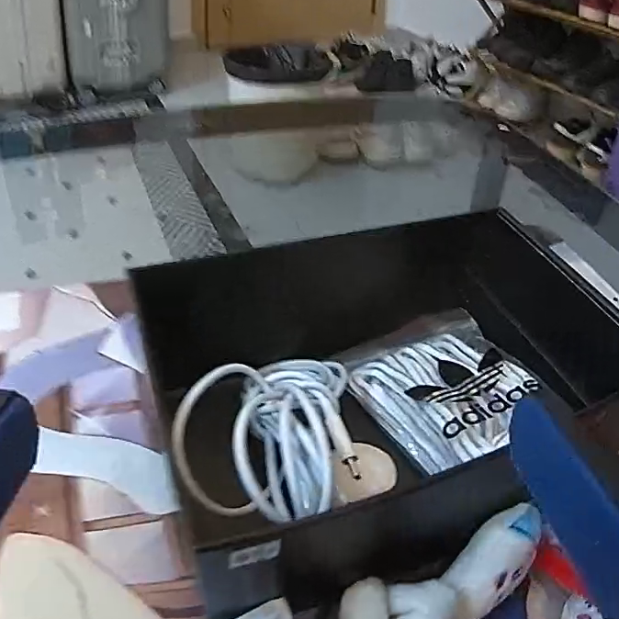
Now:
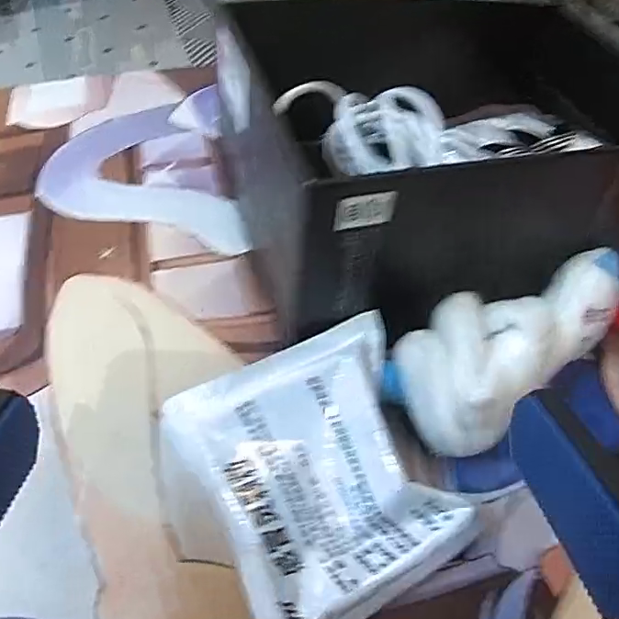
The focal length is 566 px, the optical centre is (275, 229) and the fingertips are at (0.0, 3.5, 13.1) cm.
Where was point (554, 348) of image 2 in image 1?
[463, 615]
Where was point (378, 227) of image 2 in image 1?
[270, 558]
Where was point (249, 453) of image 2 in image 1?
out of view
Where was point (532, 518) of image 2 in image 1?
out of view
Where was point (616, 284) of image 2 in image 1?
[533, 540]
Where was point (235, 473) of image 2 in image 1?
out of view
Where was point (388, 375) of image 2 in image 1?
out of view
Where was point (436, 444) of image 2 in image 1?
out of view
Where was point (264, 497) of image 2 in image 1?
out of view
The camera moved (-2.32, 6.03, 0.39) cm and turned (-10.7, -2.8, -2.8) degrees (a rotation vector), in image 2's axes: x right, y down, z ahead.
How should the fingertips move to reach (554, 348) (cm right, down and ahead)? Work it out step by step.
Same point in image 1: (463, 615)
Lens distortion: too large to triangulate
Depth: about 14.9 cm
Right of the camera: about 8.2 cm
Down from the camera: about 3.5 cm
From the fingertips = (right, down, depth) - fingertips = (8.2, 3.5, 14.9) - (0.0, 3.5, 13.1) = (8.2, 0.0, 1.8) cm
Between the fingers? no
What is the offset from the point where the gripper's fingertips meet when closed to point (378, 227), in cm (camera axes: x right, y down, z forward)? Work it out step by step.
Same point in image 1: (270, 558)
Lens distortion: too large to triangulate
Depth: about 13.7 cm
Right of the camera = (x - centre x) * depth / focal length = (378 - 275) * 13.7 / 566 = 2.5 cm
Down from the camera = (y - centre y) * depth / focal length = (227 - 229) * 13.7 / 566 = 0.0 cm
From the fingertips = (right, down, depth) - fingertips = (2.5, 0.0, 13.7) - (0.0, 3.5, 13.1) = (2.5, -3.5, 0.6) cm
Between the fingers? no
